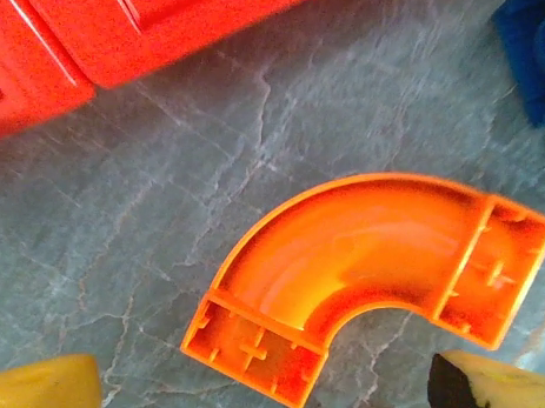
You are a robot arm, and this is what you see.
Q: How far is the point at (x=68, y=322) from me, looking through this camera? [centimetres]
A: 13.0 centimetres
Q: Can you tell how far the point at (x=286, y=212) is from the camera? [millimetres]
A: 113 millimetres
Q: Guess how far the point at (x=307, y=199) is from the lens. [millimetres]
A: 113 millimetres
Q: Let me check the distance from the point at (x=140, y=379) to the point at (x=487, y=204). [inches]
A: 4.0 inches
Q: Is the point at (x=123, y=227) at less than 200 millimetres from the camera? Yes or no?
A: yes
